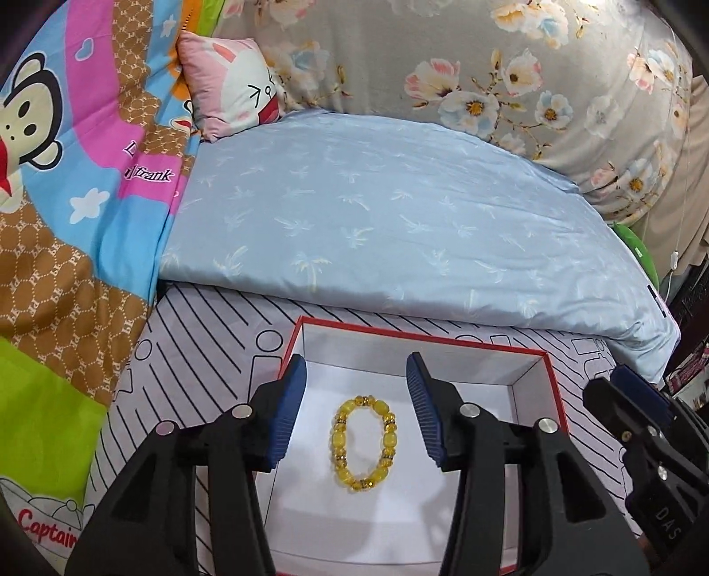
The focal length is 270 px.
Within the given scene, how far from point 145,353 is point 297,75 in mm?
931

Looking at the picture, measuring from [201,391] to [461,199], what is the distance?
0.508 meters

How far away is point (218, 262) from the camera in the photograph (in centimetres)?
26.9

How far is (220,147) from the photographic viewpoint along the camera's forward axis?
52.0cm

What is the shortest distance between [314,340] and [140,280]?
0.219m

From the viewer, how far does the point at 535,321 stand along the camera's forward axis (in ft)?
0.951

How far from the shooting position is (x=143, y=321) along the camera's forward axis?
242mm

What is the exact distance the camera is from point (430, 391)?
89mm

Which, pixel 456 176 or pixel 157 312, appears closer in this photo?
pixel 157 312

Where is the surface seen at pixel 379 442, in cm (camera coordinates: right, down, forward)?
(2.0, 12.6, 19.7)

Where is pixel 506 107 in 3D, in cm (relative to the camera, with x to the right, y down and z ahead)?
(54.2, -64.4, 70.2)

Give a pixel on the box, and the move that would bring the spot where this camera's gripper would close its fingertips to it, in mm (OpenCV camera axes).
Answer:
[538, 354], offset (170, 27, 75)

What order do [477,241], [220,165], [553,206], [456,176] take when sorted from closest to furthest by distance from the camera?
1. [477,241]
2. [220,165]
3. [456,176]
4. [553,206]

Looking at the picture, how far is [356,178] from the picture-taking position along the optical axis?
0.458 metres

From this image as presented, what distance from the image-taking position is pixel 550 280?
1.110 ft

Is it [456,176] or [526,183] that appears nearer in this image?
[456,176]

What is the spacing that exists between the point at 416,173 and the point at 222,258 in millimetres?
433

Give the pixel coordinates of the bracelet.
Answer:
(364, 443)

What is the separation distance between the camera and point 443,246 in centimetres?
34.8
